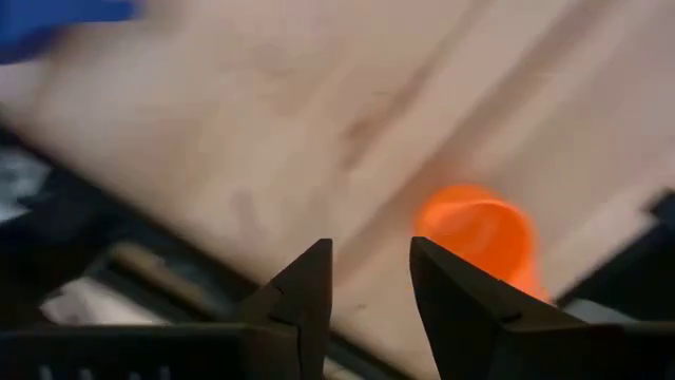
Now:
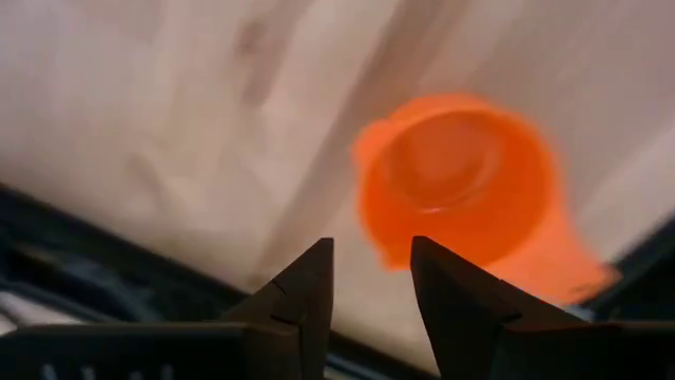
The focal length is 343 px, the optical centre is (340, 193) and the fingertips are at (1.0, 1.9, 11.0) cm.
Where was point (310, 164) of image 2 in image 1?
[371, 215]
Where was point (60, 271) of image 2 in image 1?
[162, 275]
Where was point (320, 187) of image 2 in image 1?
[374, 231]
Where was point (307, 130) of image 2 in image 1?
[375, 192]
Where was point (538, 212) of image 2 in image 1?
[520, 261]
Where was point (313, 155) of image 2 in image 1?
[375, 210]
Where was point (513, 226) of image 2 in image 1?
[503, 269]
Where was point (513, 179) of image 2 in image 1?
[504, 240]
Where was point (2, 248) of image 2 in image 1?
[113, 248]
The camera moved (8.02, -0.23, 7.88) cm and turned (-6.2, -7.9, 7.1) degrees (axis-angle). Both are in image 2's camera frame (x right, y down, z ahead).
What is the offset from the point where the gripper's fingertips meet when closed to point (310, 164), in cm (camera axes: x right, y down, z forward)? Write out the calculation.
Same point in image 1: (371, 215)
Lens distortion: small
Without the rotation = (371, 215) rotated by (6.2, 7.9, -7.1) degrees = (420, 171)
Disparity in x = 420 − 310 = 110 px
Pixels from centre = 420 − 340 = 80 px
Depth = (focal length × move right − pixels from centre × move ahead) ÷ disparity = (343 × 8.02 − 80 × 7.88) ÷ 110 = (2750.86 − 630.4) ÷ 110 = 2120.46 ÷ 110 = 19.3 cm
Right of the camera = (x − centre x) × depth ÷ focal length = (310 − 340) × 19.3 ÷ 343 = -1.7 cm
Down from the camera = (y − centre y) × depth ÷ focal length = (164 − 193) × 19.3 ÷ 343 = -1.6 cm
Offset = (right, down, depth) − fingertips = (-1.7, -1.6, 19.3) − (1.0, 1.9, 11.0) = (-2.7, -3.5, 8.3) cm
Between the fingers? no
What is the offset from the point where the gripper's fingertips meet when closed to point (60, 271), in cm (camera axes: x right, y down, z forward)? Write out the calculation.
Same point in image 1: (162, 275)
Lens distortion: small
Without the rotation = (162, 275) rotated by (6.2, 7.9, -7.1) degrees = (230, 250)
Disparity in x = 230 − 60 = 170 px
Pixels from centre = 230 − 340 = -110 px
Depth = (focal length × move right − pixels from centre × move ahead) ÷ disparity = (343 × 8.02 − (-110) × 7.88) ÷ 170 = (2750.86 − (-866.8)) ÷ 170 = 3617.66 ÷ 170 = 21.3 cm
Right of the camera ≈ -17.7 cm
Down from the camera ≈ 4.9 cm
Offset = (right, down, depth) − fingertips = (-17.7, 4.9, 21.3) − (1.0, 1.9, 11.0) = (-18.7, 3.0, 10.3) cm
Between the fingers? no
